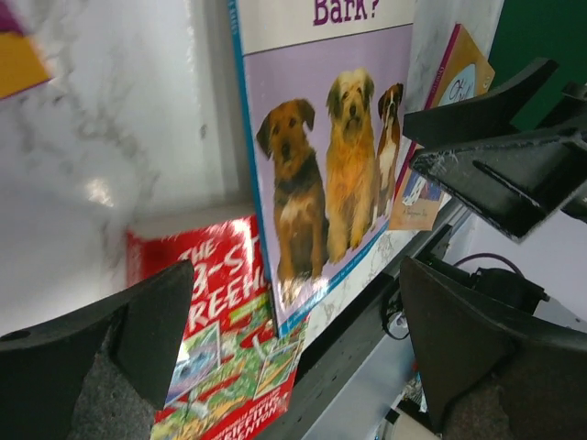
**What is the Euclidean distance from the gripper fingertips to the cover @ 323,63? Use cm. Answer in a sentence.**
The gap is 10.3 cm.

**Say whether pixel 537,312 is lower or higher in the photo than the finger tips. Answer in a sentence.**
In the photo, pixel 537,312 appears lower than the finger tips.

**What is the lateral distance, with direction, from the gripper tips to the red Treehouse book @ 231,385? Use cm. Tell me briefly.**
4.1 cm left, more or less.

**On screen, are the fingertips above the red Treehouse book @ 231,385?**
Yes.

